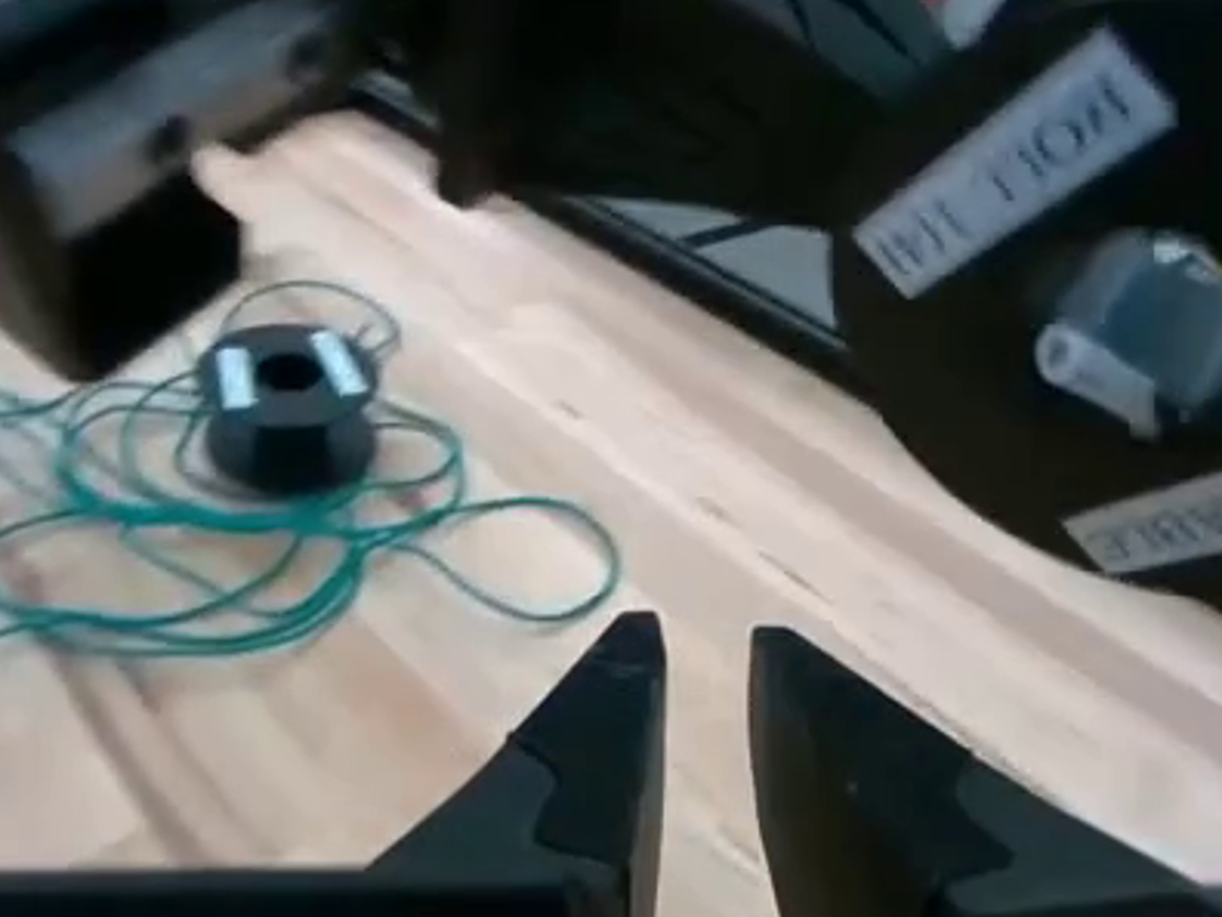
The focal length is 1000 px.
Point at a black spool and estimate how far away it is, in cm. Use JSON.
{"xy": [285, 375], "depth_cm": 39.2}
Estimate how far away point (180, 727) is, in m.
0.30
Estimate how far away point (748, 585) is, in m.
0.38
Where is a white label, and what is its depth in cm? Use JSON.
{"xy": [1087, 115], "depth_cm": 8.7}
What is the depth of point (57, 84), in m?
0.10
